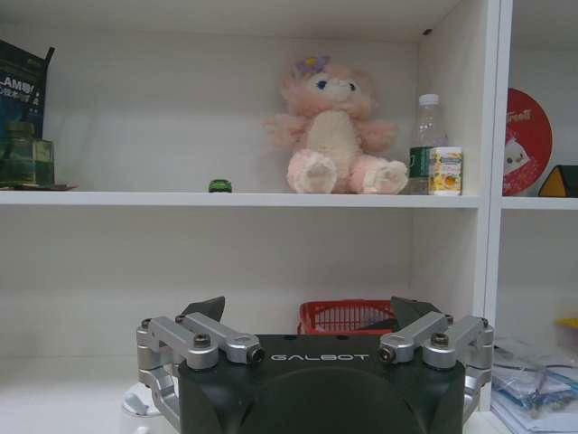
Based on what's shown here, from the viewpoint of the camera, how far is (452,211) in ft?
2.02

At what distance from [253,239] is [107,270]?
1.011 ft

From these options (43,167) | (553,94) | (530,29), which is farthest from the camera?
(553,94)

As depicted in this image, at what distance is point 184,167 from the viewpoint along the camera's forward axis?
0.73 m

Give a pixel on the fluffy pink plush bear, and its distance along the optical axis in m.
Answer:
(332,129), 0.632 m

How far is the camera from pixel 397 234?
2.564ft

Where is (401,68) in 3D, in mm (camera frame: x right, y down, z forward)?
(236, -327, 750)

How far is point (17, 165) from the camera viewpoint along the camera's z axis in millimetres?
593

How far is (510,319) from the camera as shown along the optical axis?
817 mm

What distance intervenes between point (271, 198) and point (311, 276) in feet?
1.01

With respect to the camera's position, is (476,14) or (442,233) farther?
(442,233)

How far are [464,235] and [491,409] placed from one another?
281 millimetres

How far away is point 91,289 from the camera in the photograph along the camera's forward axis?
2.421 feet

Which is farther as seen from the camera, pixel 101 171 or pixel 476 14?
pixel 101 171

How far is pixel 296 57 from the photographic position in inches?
28.85

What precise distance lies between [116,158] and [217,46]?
307mm

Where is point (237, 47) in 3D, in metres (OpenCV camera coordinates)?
(-0.108, -0.357, 0.722)

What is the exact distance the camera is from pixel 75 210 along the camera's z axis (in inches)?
28.43
